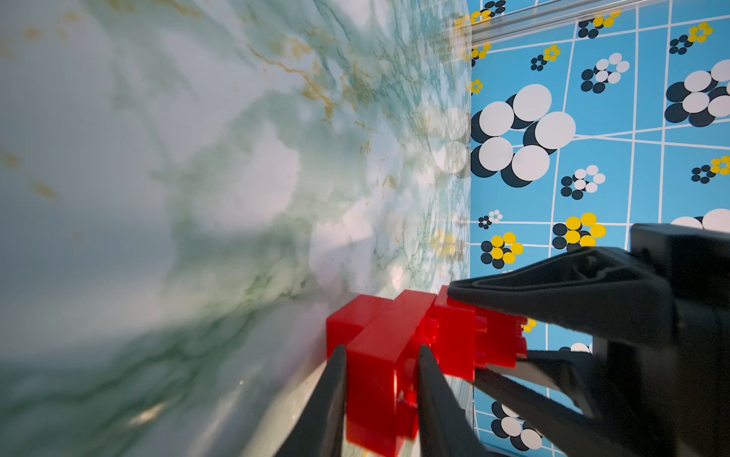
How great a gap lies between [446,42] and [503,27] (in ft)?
1.198

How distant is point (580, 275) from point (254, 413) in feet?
0.496

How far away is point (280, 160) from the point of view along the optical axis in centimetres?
8.6

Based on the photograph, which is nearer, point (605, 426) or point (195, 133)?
point (195, 133)

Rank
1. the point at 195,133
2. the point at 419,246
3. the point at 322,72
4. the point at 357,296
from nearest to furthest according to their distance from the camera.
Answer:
the point at 195,133
the point at 322,72
the point at 357,296
the point at 419,246

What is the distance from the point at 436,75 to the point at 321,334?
273 mm

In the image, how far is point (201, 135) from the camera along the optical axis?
0.063 metres

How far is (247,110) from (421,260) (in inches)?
8.05

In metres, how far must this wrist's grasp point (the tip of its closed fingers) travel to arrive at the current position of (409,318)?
0.021

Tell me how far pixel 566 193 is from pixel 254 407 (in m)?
0.667

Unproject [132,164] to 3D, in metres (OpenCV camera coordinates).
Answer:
(-0.049, -0.009, 0.051)

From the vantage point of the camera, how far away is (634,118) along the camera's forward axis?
50.7 centimetres

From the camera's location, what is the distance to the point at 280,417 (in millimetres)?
89

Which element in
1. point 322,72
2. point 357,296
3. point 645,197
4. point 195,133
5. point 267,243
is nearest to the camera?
point 195,133

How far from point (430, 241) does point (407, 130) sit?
12.2cm

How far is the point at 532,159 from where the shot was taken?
58.4 cm

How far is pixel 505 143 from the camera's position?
0.606 metres

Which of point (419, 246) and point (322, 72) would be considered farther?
point (419, 246)

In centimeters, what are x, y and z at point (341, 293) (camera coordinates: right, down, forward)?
(-1.7, 3.6, 12.2)

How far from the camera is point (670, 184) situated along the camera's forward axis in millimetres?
492

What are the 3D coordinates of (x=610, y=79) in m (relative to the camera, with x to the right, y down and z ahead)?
(0.475, -0.256, 0.520)

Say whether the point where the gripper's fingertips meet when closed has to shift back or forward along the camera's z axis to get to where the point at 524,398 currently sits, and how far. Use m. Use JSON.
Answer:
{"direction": "forward", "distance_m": 0.018}

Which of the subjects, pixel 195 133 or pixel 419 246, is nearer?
pixel 195 133

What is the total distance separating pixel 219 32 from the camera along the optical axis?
6.6 cm

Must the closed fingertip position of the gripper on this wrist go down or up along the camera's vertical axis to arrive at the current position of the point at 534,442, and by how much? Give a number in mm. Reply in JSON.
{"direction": "down", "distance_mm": 476}

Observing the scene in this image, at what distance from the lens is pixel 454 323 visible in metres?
0.120

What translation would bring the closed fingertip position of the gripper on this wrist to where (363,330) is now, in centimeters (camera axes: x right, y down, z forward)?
(-0.5, -0.9, 0.1)
